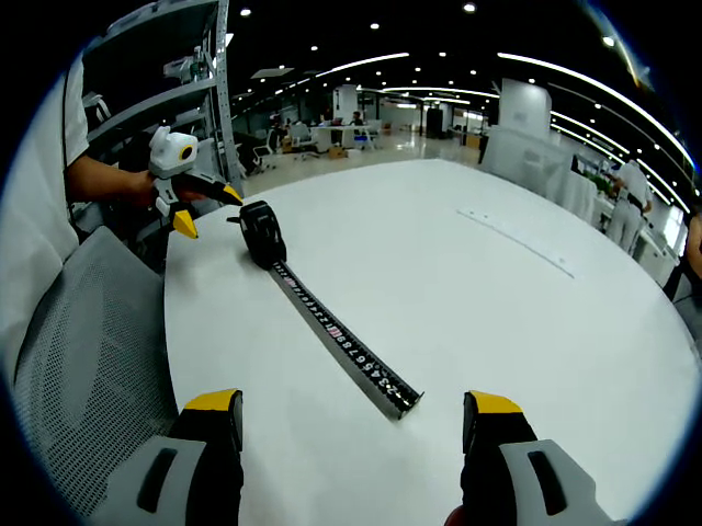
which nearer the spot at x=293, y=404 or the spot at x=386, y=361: the spot at x=293, y=404
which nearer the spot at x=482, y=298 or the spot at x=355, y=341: the spot at x=355, y=341
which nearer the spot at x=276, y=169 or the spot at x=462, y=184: the spot at x=462, y=184
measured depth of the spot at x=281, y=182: 306.4 centimeters
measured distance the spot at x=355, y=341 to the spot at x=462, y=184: 63.6 centimeters
